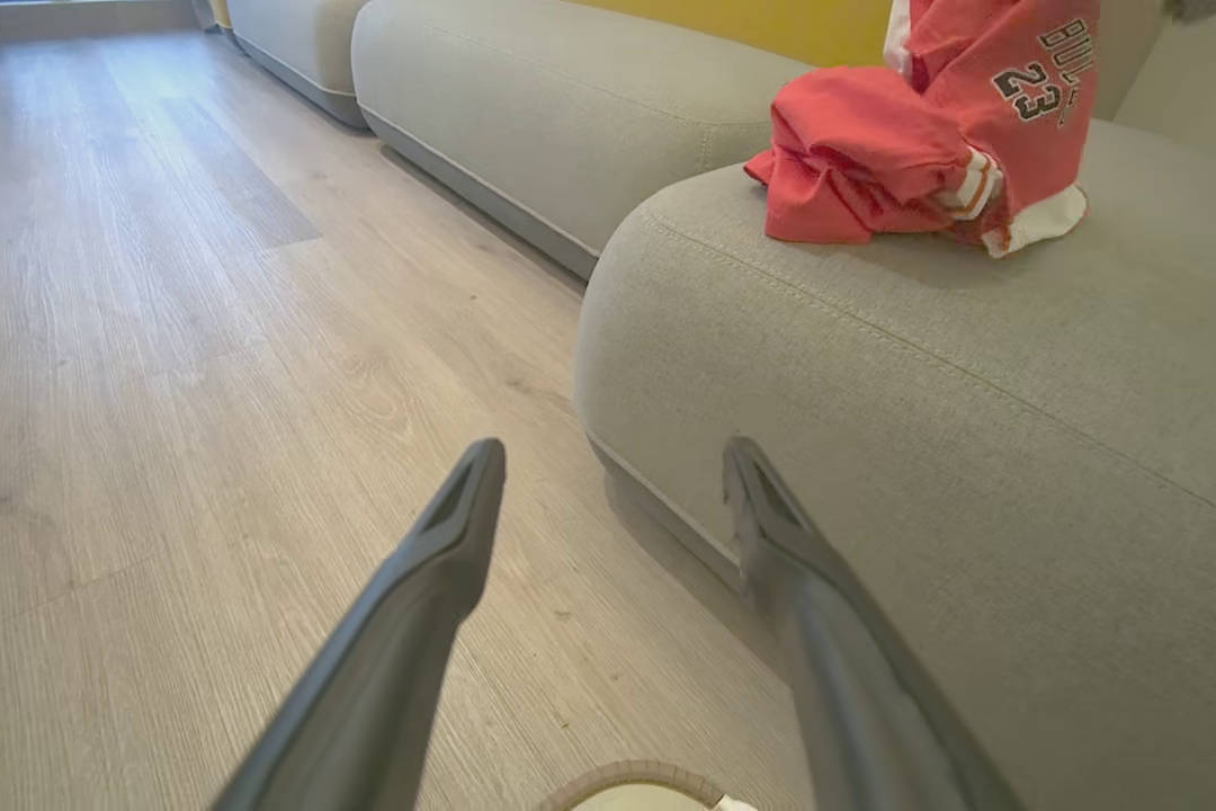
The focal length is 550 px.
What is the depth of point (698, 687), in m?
0.480
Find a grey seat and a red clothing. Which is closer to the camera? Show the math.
Grey seat: pixel (981, 373), depth ≈ 29.4 cm
Red clothing: pixel (867, 170), depth ≈ 33.1 cm
Comparison: 29.4 < 33.1
Closer to the camera: grey seat
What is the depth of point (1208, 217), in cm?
45.6
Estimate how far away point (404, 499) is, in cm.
59.9
